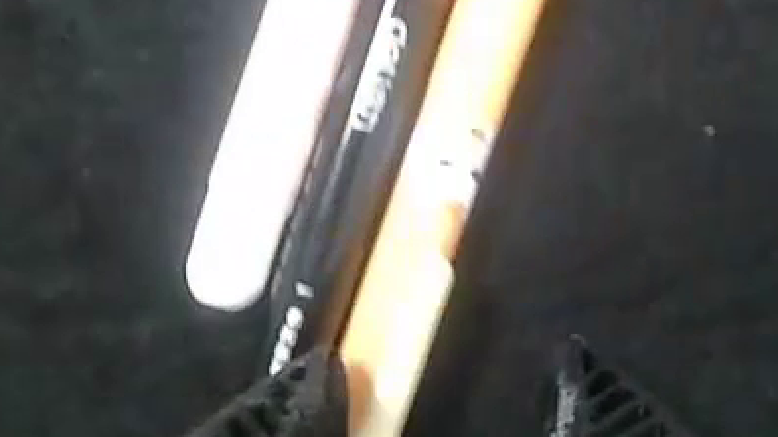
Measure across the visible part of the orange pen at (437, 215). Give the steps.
Physical size ≈ 1.2 cm
Edges: (389, 199), (464, 224)
Apparent size = √((464 - 389)² + (224 - 199)²) = 79 px
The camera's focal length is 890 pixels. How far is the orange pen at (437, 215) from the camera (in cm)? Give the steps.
Depth = focal length × physical size / apparent size = 890 × 1.2 / 79 = 13.5 cm
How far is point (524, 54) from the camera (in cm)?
13.1
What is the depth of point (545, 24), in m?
0.13
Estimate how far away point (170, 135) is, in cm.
13.8
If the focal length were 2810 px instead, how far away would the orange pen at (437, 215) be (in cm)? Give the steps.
Depth = focal length × physical size / apparent size = 2810 × 1.2 / 79 = 42.7 cm
